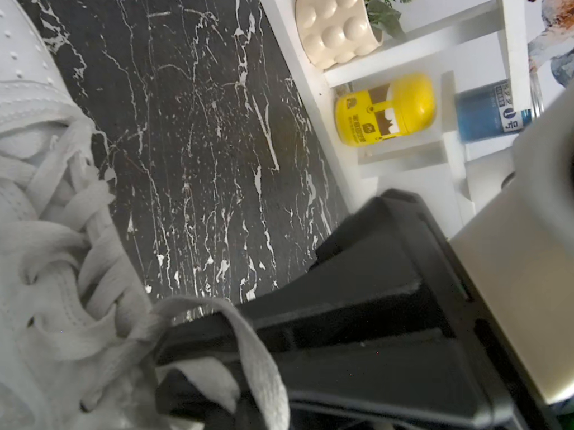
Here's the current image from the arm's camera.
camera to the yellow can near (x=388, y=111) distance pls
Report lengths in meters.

Approx. 0.487 meters.

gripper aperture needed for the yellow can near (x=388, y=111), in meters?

Approx. 0.066 meters.

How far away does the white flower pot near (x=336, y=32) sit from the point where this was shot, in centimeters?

Approx. 44.0 centimeters.

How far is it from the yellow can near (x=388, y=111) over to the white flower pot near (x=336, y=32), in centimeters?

Approx. 12.0 centimeters.

